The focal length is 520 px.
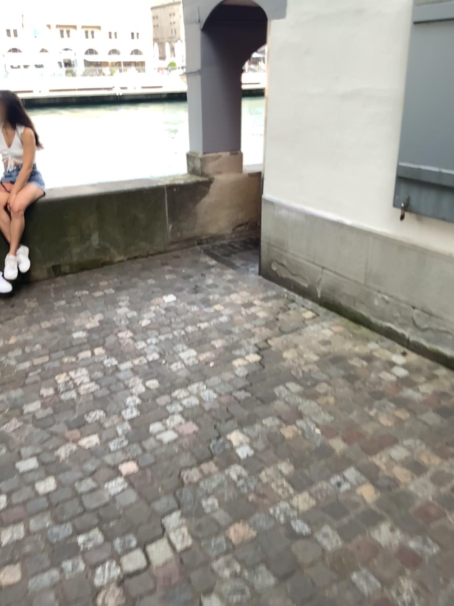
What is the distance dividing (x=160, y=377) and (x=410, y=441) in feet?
4.58

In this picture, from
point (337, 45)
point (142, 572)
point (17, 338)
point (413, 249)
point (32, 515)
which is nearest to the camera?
point (142, 572)

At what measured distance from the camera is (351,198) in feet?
11.3

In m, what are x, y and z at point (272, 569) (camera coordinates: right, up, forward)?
(0.16, -0.91, 1.79)

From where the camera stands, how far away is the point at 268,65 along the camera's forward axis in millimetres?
3884

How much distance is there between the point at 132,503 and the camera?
213 cm

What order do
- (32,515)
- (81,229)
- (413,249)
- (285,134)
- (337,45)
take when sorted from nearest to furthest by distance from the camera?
(32,515) → (413,249) → (337,45) → (285,134) → (81,229)

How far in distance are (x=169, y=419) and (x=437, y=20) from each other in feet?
7.77

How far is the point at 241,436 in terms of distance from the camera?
8.16 ft

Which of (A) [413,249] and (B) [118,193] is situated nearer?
(A) [413,249]

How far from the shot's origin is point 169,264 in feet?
15.7

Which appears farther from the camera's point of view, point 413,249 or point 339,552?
point 413,249

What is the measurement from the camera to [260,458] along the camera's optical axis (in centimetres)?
233

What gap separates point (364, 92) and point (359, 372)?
5.54 ft

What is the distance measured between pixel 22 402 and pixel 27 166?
7.87ft

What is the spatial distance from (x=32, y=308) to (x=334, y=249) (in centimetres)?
232

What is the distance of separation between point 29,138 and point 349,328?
311 centimetres

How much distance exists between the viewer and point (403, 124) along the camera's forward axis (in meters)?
2.95

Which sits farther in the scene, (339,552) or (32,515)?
(32,515)

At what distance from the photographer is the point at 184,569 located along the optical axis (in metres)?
1.81

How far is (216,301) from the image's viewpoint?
157 inches

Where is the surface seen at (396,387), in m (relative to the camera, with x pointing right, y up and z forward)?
(0.91, -0.45, 2.81)

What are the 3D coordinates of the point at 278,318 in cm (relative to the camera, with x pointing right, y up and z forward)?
(36, -11, 367)
